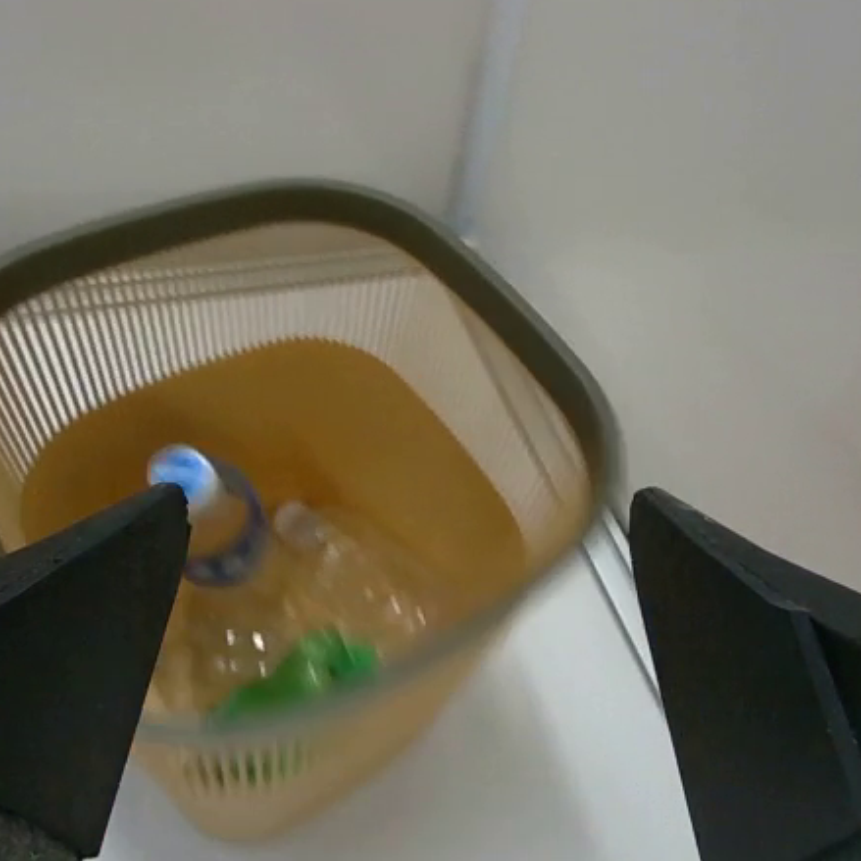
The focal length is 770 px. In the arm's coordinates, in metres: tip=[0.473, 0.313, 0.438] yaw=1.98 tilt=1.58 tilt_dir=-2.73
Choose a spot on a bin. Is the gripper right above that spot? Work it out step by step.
Bin: at (303, 330)
Going straight down, the gripper lands at: (343, 715)
Error right in the picture ≈ -0.038 m
Error up in the picture ≈ 0.252 m
Picture right, in the arm's axes = (cos(yaw), sin(yaw)) = (cos(1.98), sin(1.98)) = (-0.398, 0.917)
Picture up, in the arm's axes = (-sin(yaw), cos(yaw)) = (-0.917, -0.398)
Move = error right · picture right + error up · picture up = -0.038 · (-0.398, 0.917) + 0.252 · (-0.917, -0.398) = (-0.216, -0.135) m
New position = tip + move = (0.473, 0.313) + (-0.216, -0.135) = (0.257, 0.178) m
Distance to move = √((-0.216)² + (-0.135)²) = 0.255 m
Lined up (within 0.02 m)? 0.255 ≥ 0.02, so no
